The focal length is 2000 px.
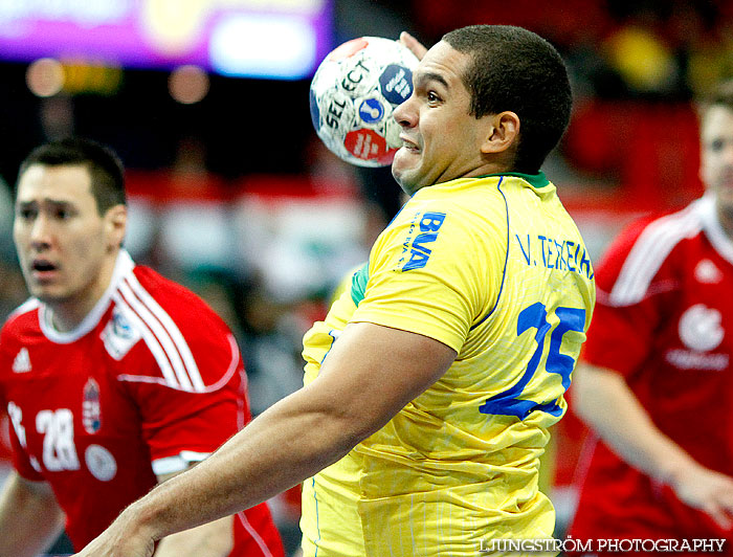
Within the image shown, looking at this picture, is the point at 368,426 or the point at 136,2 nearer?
the point at 368,426

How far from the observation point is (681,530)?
739cm

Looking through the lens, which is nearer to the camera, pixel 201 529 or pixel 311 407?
pixel 311 407

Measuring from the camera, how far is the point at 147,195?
1973 centimetres

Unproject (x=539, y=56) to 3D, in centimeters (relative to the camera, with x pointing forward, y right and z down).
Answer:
(430, 37, -48)

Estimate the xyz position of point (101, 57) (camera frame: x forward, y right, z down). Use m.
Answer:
(19.00, -2.52, -2.10)

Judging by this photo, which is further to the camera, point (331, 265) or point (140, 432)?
point (331, 265)

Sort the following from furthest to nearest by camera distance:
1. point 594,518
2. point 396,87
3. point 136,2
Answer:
point 136,2
point 594,518
point 396,87

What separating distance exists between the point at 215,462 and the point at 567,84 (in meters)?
1.35

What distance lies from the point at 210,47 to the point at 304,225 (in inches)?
88.6

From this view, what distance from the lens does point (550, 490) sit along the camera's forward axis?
1259 cm

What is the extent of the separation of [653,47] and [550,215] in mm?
24721

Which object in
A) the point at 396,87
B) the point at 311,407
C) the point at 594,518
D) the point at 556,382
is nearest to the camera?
the point at 311,407

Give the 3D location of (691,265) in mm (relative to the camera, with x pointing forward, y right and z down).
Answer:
(7543, 1226, -49)

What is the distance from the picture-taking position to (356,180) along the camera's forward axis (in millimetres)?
21984

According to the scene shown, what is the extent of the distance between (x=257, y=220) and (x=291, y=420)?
679 inches

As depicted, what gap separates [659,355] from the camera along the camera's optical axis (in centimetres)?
757

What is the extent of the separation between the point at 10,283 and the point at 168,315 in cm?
1322

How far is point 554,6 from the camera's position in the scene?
28.3 m

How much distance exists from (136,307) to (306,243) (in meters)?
14.6

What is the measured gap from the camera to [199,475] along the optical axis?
356 cm

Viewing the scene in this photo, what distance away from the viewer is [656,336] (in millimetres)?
7590

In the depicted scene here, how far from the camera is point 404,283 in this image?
376cm
